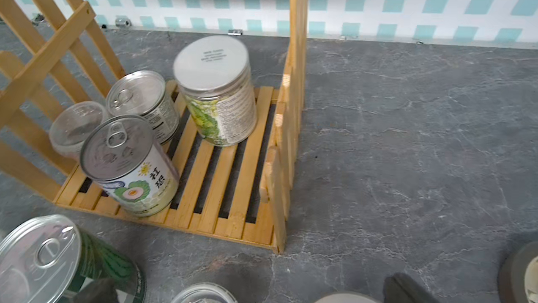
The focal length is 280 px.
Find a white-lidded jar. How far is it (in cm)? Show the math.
Pixel: (211, 66)
Edge pixels: (183, 96), (251, 85)
Apparent size = √((251 - 183)² + (96 - 85)²) = 69 px
Real size ≈ 7.7 cm
Distance from the camera = focal length × real size / apparent size = 280 × 7.7 / 69 = 31.2 cm
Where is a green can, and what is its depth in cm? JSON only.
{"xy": [50, 258], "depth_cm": 21.5}
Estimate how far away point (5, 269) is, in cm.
21.5
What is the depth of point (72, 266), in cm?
20.9
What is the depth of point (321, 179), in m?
0.35
